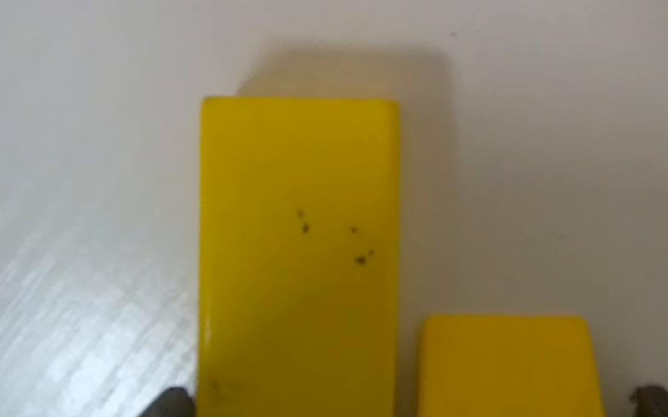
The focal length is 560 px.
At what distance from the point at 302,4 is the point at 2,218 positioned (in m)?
0.064

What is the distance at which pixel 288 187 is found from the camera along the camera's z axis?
0.283 ft

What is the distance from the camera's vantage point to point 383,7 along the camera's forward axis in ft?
0.314

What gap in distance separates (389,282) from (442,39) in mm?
40

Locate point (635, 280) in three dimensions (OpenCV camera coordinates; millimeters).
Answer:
(55, 12, 100)

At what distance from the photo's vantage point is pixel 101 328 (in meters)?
0.112

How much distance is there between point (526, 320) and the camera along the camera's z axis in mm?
98

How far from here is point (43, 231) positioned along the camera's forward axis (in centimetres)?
11.0

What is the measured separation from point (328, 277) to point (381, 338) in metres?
0.012

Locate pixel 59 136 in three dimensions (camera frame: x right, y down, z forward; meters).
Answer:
(-0.048, -0.013, 0.106)

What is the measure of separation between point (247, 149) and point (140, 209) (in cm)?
3.2

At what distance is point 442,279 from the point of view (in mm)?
104

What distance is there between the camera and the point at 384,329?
0.293 ft

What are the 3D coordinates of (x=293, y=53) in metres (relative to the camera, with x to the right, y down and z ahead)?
(-0.007, -0.026, 0.099)

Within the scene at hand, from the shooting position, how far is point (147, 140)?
10.5 cm

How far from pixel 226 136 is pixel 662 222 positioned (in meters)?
0.078

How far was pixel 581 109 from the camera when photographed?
0.095m

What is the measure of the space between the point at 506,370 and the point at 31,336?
0.084 m
